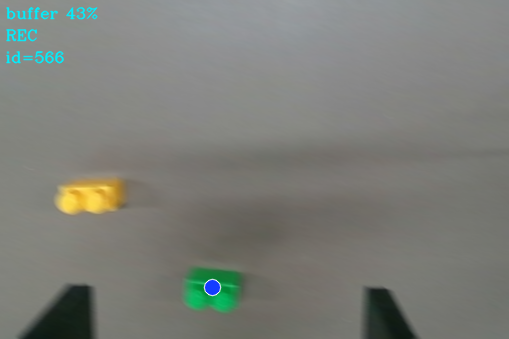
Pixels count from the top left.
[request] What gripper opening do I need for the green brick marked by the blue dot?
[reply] About 6.6 cm.
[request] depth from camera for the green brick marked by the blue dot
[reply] About 56.8 cm.
